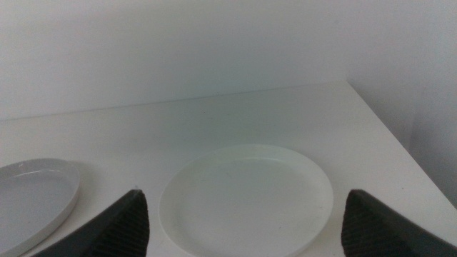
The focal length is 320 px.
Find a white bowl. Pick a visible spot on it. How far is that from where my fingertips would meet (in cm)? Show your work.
Where the fingertips would meet: at (246, 213), depth ≈ 11.9 cm
White bowl: at (245, 200), depth ≈ 36.3 cm
Ahead = object depth - fingertip depth = 36.3 - 11.9 = 24.4 cm
Right of the fingertips ≈ 1.3 cm
Down from the fingertips ≈ 5.0 cm
Distance = √(ahead² + right² + down²) = √(24.4² + 1.3² + 5.0²) = 24.9 cm
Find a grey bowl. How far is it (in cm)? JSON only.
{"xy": [32, 200], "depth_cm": 41.1}
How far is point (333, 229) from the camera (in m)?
0.313
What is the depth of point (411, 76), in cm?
62.5
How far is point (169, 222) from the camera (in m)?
0.334
